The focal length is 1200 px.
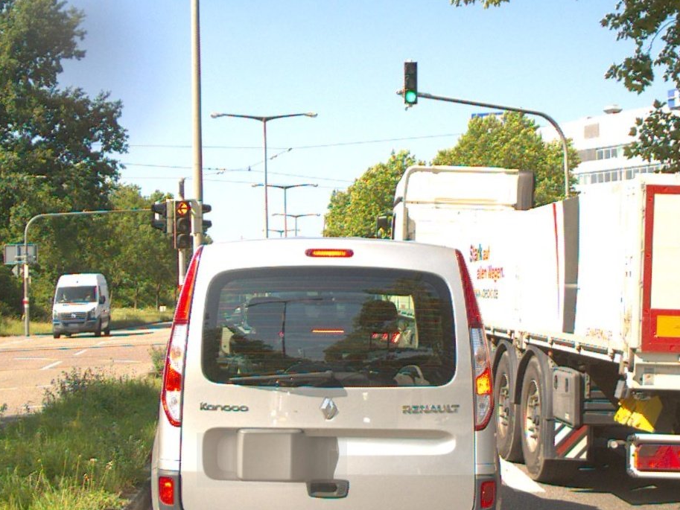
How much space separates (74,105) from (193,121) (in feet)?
164

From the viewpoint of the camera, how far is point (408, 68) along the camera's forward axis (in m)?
24.3

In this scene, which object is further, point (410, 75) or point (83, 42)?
point (83, 42)

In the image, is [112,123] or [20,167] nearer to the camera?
[20,167]

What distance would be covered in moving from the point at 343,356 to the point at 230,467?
0.76 meters

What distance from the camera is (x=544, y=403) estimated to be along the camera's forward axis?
1026 cm

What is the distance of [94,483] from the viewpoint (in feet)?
27.0

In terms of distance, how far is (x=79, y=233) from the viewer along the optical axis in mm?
69385

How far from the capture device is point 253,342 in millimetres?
6452

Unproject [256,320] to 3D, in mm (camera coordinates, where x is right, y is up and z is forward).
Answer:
(-521, -390, 7488)

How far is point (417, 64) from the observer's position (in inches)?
956

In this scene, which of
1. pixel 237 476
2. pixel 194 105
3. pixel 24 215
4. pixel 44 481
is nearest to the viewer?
pixel 237 476

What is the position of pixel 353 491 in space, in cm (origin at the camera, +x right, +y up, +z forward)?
(6, -106, 561)

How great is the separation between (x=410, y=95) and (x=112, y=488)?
55.8 feet

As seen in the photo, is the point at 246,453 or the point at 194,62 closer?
the point at 246,453

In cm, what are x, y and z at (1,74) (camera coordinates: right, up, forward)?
(-1929, 978, 6830)

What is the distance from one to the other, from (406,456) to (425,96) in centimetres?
1963

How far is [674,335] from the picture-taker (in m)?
7.16

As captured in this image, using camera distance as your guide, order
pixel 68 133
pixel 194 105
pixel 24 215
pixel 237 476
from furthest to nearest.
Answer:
1. pixel 68 133
2. pixel 24 215
3. pixel 194 105
4. pixel 237 476

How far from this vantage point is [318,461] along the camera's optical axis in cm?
570

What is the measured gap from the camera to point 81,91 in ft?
242

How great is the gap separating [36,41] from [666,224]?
72.1 metres

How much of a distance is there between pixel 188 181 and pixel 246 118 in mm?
39551
